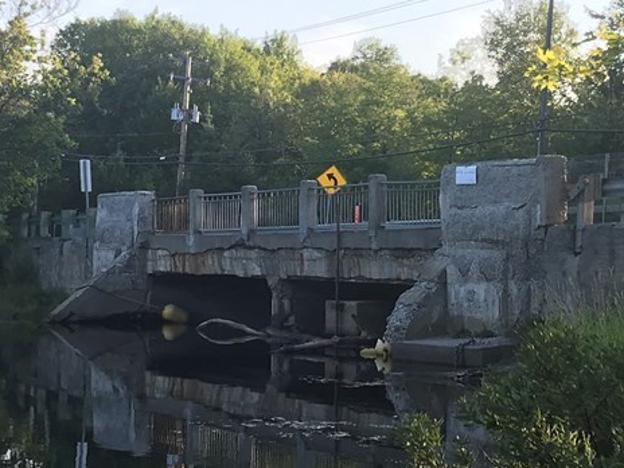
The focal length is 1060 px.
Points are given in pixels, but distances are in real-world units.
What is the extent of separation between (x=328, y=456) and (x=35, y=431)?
13.1 ft

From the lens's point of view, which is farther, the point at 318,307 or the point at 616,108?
the point at 616,108

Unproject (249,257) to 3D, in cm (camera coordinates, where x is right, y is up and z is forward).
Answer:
(-152, -57, 2569)

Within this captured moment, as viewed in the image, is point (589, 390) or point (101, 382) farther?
point (101, 382)

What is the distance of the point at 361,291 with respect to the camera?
2637 cm

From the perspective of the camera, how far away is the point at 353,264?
2241 centimetres

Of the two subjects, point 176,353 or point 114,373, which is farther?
point 176,353

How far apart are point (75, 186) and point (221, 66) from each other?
11.3 m

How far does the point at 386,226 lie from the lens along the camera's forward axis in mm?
21653

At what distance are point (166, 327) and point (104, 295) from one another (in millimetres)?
1932

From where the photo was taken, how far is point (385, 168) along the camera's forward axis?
131 ft

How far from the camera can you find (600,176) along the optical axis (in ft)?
58.9

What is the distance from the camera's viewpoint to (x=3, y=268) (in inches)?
1495

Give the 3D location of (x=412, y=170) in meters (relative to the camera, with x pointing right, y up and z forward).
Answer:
(3.69, 2.35, 39.00)

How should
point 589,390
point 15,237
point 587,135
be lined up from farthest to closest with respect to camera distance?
1. point 15,237
2. point 587,135
3. point 589,390

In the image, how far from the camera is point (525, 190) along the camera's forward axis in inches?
731

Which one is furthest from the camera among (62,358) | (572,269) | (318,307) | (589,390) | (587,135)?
(587,135)

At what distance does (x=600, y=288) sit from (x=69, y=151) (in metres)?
29.9

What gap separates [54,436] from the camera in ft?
40.9

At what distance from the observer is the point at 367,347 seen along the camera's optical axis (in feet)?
72.5

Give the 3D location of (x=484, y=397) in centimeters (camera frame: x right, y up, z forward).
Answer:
(99, -94, 610)

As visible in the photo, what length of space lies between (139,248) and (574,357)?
2438 cm

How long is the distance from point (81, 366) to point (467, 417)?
15.3 m
